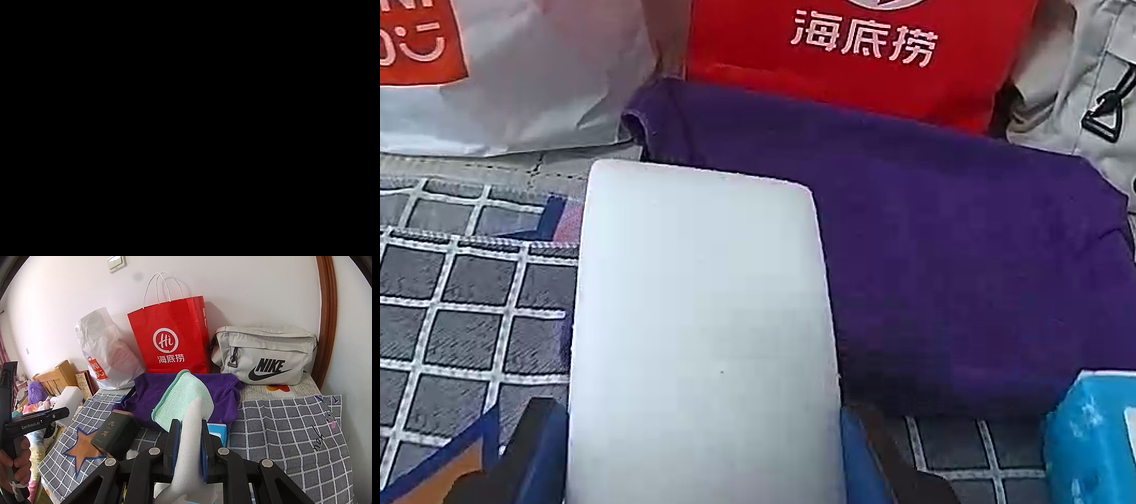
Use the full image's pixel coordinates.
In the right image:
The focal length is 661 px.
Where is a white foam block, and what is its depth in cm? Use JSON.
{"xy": [703, 360], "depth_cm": 11.4}
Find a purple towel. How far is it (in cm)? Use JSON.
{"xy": [938, 255], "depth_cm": 40.2}
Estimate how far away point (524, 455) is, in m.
0.09
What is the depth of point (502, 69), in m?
0.34
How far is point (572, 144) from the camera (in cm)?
41.8
